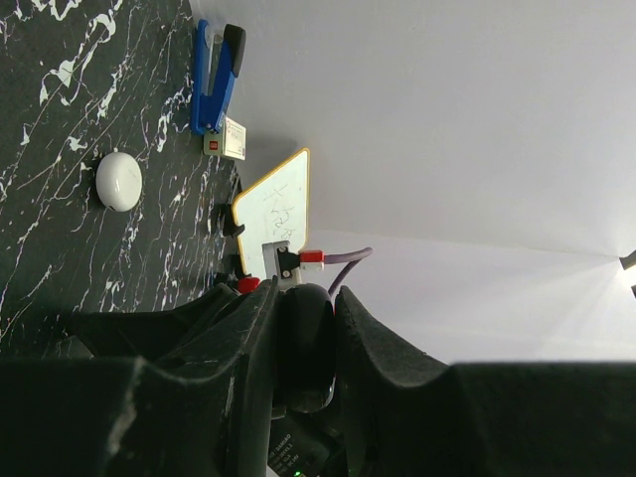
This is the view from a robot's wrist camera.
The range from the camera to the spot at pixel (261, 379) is 9.7 cm.
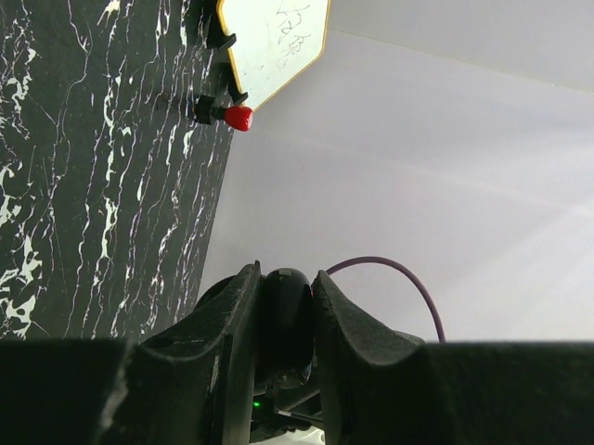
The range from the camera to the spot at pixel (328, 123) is 77.8 cm.
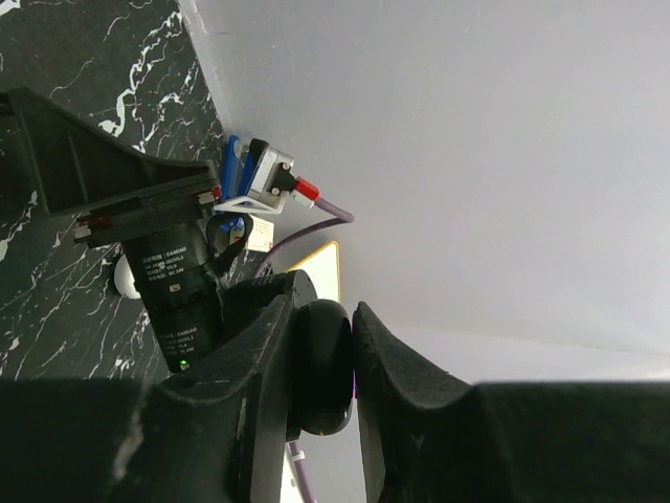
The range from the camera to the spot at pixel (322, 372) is 12.6 cm.
